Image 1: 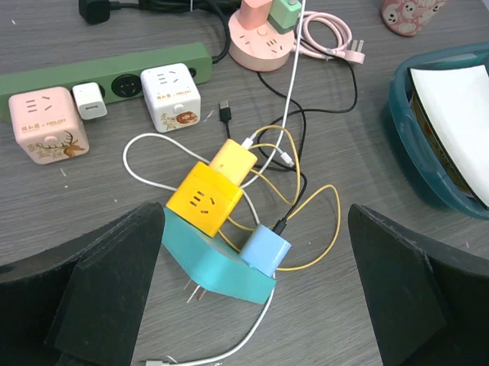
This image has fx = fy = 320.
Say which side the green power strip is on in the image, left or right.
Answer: left
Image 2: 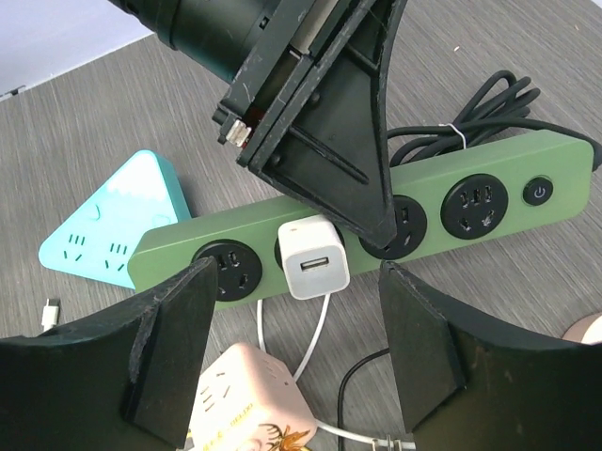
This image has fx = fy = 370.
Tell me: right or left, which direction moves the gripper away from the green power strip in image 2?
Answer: left
